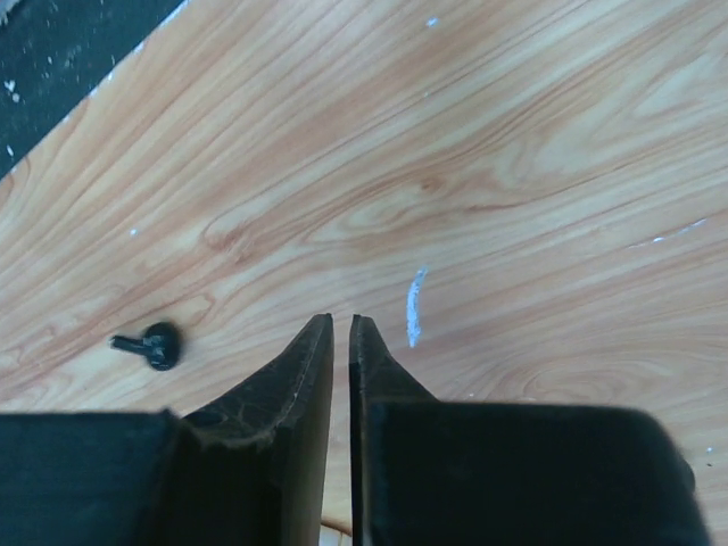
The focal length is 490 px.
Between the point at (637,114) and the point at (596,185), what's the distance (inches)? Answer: 0.8
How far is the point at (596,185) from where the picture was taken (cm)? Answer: 12.8
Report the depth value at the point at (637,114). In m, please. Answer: 0.117
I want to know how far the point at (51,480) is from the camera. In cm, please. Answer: 3.1
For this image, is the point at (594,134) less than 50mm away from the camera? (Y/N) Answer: N
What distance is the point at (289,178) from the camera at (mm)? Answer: 144
